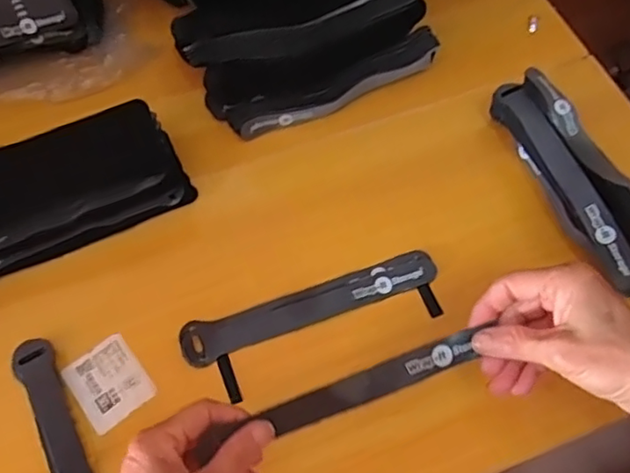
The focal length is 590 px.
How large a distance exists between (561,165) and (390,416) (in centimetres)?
24.6

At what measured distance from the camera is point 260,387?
0.424m

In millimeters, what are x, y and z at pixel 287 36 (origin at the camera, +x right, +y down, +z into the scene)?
(-23, -171, 502)

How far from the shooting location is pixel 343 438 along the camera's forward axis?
1.610 feet

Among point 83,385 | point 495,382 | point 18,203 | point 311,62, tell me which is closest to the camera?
point 495,382

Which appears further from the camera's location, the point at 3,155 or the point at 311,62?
the point at 311,62

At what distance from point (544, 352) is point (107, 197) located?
1.080ft

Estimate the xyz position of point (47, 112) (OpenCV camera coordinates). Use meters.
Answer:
(-0.237, -0.110, 0.520)

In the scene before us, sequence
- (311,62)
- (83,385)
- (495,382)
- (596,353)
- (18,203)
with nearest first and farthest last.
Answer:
(596,353)
(495,382)
(83,385)
(18,203)
(311,62)

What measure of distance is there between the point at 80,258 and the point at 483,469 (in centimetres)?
37.2

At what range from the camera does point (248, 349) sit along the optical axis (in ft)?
1.427

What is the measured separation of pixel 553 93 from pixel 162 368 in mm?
371

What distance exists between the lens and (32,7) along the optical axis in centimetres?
50.2

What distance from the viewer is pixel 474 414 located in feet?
1.597

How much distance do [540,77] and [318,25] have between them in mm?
189

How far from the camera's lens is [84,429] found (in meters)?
0.402

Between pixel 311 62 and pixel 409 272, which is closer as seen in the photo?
pixel 409 272

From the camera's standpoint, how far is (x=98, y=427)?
40.4cm

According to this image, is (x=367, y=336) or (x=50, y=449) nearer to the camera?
(x=50, y=449)

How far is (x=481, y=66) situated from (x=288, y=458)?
39.5cm

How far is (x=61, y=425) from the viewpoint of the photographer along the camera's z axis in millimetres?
400

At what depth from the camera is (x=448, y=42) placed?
573 millimetres

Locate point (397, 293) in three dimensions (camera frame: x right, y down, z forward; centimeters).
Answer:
(6.3, 4.3, 45.0)
